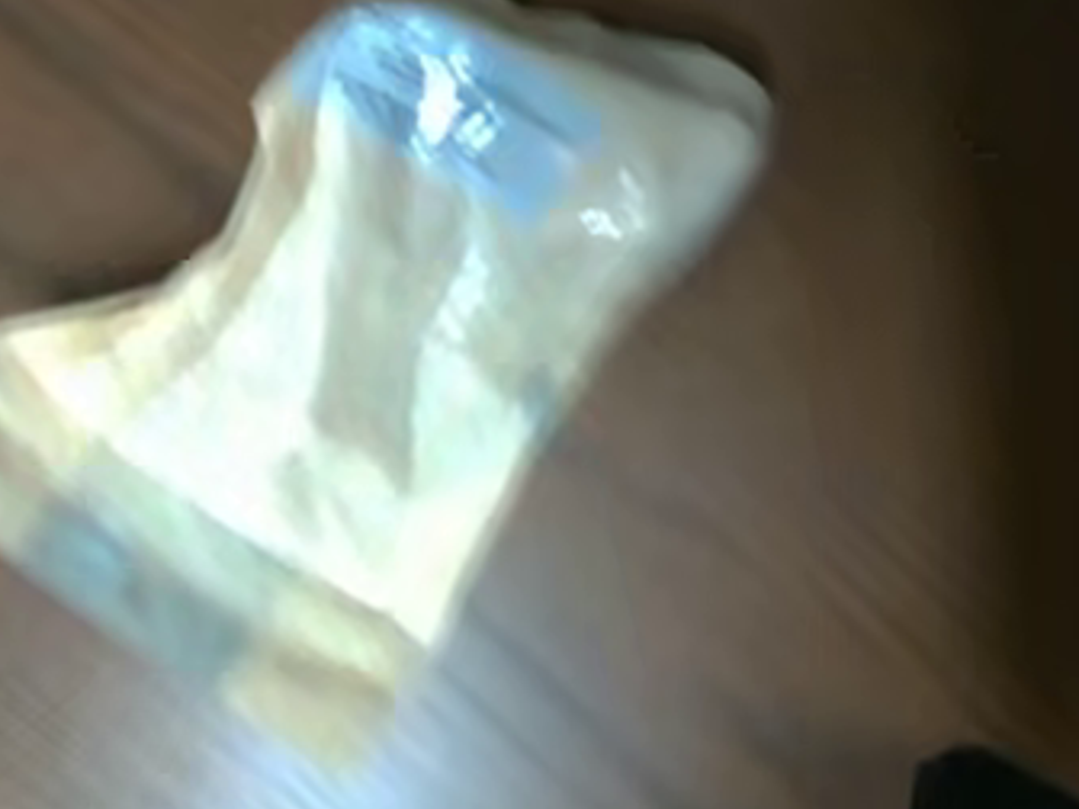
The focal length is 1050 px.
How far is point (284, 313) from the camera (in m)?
0.263
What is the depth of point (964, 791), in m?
0.085
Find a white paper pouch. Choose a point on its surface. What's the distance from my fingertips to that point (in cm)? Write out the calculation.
Where the fingertips would meet: at (391, 797), depth ≈ 9.5 cm
White paper pouch: at (236, 441), depth ≈ 28.3 cm
Ahead = object depth - fingertip depth = 28.3 - 9.5 = 18.8 cm
Right of the fingertips ≈ -4.4 cm
Down from the fingertips ≈ -3.0 cm
Total distance = √(ahead² + right² + down²) = √(18.8² + (-4.4)² + (-3.0)²) = 19.5 cm
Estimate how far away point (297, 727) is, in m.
0.303
